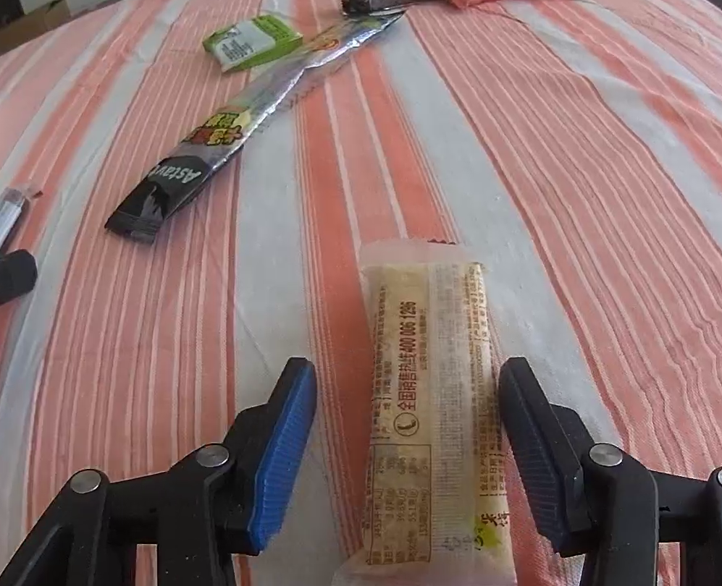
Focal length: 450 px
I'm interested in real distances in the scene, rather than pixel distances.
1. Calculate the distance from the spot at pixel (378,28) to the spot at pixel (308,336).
7.8 inches
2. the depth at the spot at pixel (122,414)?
5.1 inches
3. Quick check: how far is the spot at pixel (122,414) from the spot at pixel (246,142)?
5.3 inches
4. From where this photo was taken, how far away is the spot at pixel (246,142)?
7.9 inches
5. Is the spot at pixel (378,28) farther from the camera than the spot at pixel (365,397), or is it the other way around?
the spot at pixel (378,28)
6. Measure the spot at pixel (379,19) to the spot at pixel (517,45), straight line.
3.6 inches
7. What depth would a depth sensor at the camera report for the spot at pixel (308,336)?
5.5 inches
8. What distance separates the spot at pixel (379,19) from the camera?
9.5 inches
